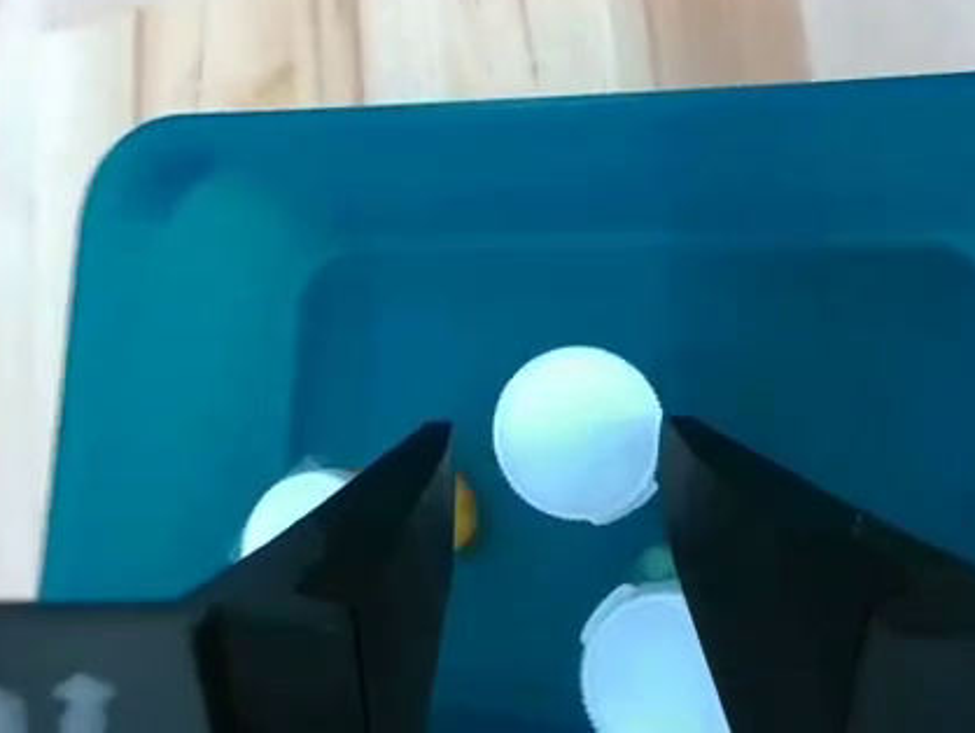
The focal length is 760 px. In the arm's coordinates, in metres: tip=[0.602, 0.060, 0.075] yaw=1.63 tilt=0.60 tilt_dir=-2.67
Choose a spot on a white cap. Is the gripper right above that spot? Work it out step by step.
White cap: pixel (649, 694)
Spot straight below the gripper: (607, 458)
Offset right in the picture ≈ 0.012 m
Offset up in the picture ≈ -0.034 m
Picture right, in the arm's axes = (cos(yaw), sin(yaw)) = (cos(1.63), sin(1.63)) = (-0.059, 0.998)
Picture up, in the arm's axes = (-sin(yaw), cos(yaw)) = (-0.998, -0.059)
Move = offset right * picture right + offset up * picture up = 0.012 * (-0.059, 0.998) + (-0.034) * (-0.998, -0.059) = (0.033, 0.014) m
Goal = tip + move = (0.602, 0.060) + (0.033, 0.014) = (0.635, 0.074) m
Length of the move = sqrt(0.033^2 + 0.014^2) = 0.036 m
Lined up (within 0.02 m)? 0.036 >= 0.02, so no
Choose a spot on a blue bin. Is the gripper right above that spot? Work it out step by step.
Blue bin: pixel (892, 264)
Spot straight below the gripper: (607, 458)
Offset right in the picture ≈ 0.064 m
Offset up in the picture ≈ 0.041 m
Picture right, in the arm's axes = (cos(yaw), sin(yaw)) = (cos(1.63), sin(1.63)) = (-0.059, 0.998)
Picture up, in the arm's axes = (-sin(yaw), cos(yaw)) = (-0.998, -0.059)
Move = offset right * picture right + offset up * picture up = 0.064 * (-0.059, 0.998) + 0.041 * (-0.998, -0.059) = (-0.045, 0.061) m
Goal = tip + move = (0.602, 0.060) + (-0.045, 0.061) = (0.557, 0.121) m
Length of the move = sqrt((-0.045)^2 + 0.061^2) = 0.076 m
Lined up (within 0.02 m)? 0.076 >= 0.02, so no
